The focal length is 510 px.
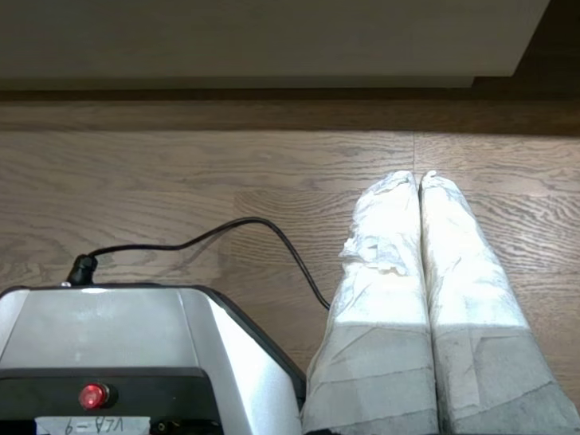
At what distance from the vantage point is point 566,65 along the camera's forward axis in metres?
0.829

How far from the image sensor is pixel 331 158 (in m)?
0.874

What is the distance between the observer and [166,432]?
1.966 feet

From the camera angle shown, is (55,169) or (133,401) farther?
(55,169)

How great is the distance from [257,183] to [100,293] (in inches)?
13.30

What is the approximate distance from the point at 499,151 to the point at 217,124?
1.600 ft

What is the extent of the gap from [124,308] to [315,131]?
1.429ft

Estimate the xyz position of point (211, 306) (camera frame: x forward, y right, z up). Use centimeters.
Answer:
(60.1, -8.6, -10.0)

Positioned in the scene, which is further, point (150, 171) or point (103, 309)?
point (150, 171)

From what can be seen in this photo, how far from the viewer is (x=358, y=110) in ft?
2.897

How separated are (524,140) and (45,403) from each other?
772 mm

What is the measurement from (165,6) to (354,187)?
382mm

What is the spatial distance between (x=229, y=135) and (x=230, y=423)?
0.508m

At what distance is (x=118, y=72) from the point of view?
2.836 ft

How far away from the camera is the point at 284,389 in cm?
59.6

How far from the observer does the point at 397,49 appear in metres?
0.714

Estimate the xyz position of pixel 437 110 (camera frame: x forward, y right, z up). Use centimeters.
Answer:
(85.6, 25.4, 18.5)

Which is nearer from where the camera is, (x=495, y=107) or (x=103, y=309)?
(x=103, y=309)

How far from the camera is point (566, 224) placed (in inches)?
30.35

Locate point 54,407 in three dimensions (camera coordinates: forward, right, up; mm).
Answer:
(621, -260, -214)

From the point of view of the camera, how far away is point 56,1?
67.7 cm
